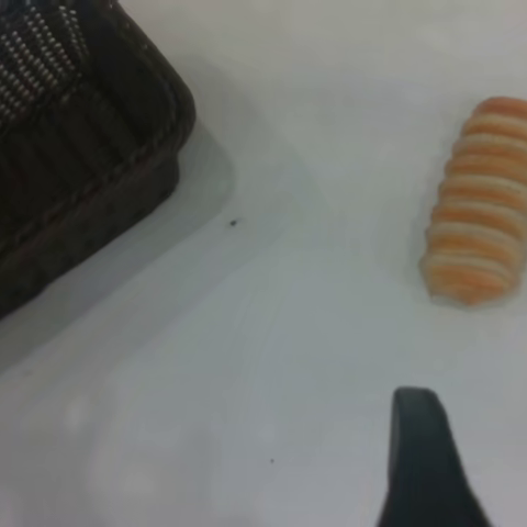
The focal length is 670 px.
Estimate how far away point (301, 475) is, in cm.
41.5
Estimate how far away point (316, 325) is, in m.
0.452
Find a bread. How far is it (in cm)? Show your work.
Location: (485, 197)
Endpoints: (460, 304), (518, 99)
Span in the image = sqrt((518 - 460)^2 + (304 - 99)^2) = 213 px
Physical span ≈ 14.4 cm
Depth = focal length * physical span / span in the image = 670 * 14.4 / 213 = 45.3 cm
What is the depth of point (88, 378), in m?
0.468
